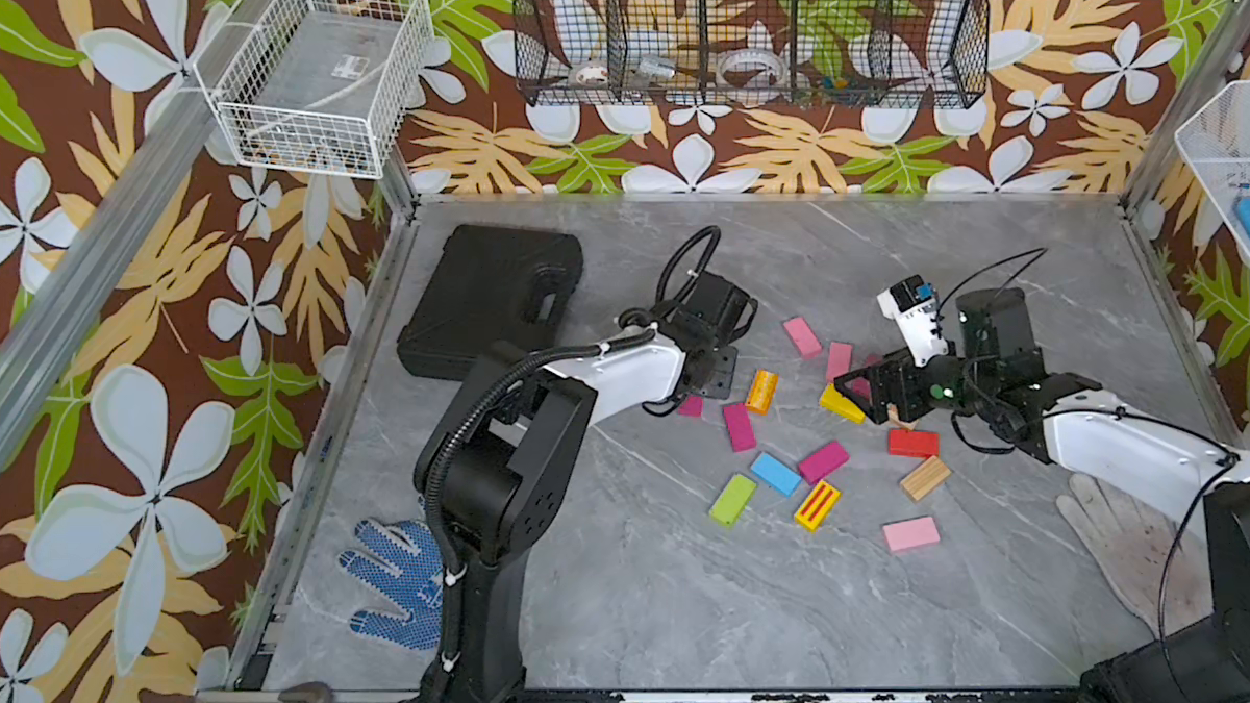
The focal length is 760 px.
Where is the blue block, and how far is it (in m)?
(781, 477), 0.922 m
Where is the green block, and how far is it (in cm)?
(726, 508), 90.2 cm
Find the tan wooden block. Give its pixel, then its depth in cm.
(931, 472), 92.8 cm
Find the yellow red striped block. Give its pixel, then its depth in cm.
(819, 504), 90.0 cm
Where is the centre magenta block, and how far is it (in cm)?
(825, 460), 94.9 cm
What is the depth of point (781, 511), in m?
0.91
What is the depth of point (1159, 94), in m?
1.11
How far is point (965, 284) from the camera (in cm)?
81.8
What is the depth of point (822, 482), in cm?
91.8
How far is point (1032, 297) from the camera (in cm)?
111.4
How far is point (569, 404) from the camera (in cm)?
53.1
